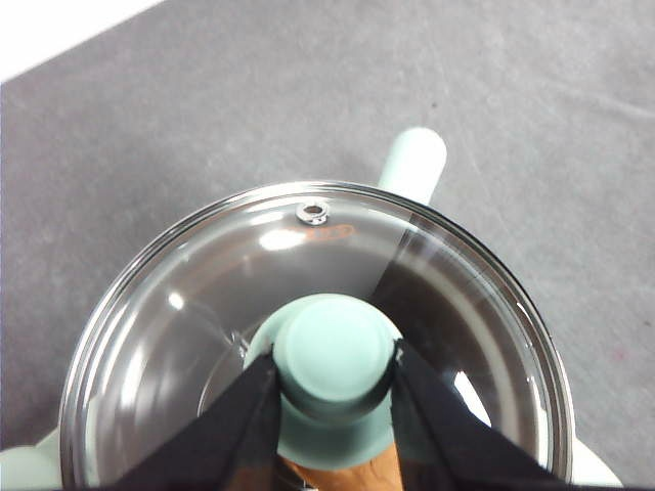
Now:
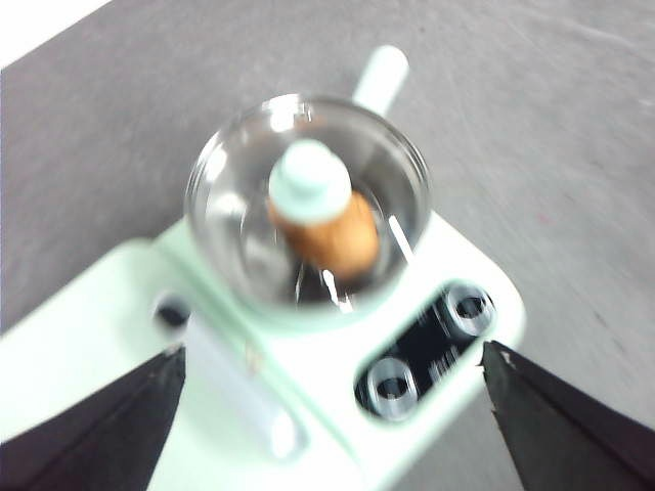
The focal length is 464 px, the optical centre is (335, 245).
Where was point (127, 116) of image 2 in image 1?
[48, 211]
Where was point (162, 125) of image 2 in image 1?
[97, 223]
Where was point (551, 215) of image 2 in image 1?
[628, 348]
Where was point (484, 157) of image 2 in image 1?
[530, 266]
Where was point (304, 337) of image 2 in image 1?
out of view
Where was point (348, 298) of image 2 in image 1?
out of view
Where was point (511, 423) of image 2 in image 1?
on the gripper
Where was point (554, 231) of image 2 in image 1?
[636, 372]
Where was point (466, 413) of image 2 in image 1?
out of view
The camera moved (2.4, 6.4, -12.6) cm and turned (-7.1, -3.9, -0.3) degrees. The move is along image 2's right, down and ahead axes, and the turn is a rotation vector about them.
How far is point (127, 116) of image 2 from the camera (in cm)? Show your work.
Same point in image 1: (48, 211)
Lens distortion: small
Corrected for the turn = (48, 211) rotated by (7.1, 3.9, 0.3) degrees = (86, 153)
Shift in x = 86 - 127 = -41 px
Pixels from centre = 86 - 335 = -249 px
Depth = (focal length · move right - pixels from centre · move ahead) / shift = (464 · 2.4 - (-249) · (-12.6)) / (-41) = (1113.6 - 3137.4) / (-41) = -2023.8 / (-41) = 49.4 cm
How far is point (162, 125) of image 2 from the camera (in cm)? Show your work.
Same point in image 1: (97, 223)
Lens distortion: small
Corrected for the turn = (97, 223) rotated by (7.1, 3.9, 0.3) degrees = (133, 165)
Shift in y = 165 - 125 = 40 px
Pixels from centre = 165 - 245 = -80 px
Depth = (focal length · move down - pixels from centre · move ahead) / shift = (464 · 6.4 - (-80) · (-12.6)) / 40 = (2969.6 - 1008) / 40 = 1961.6 / 40 = 49.0 cm
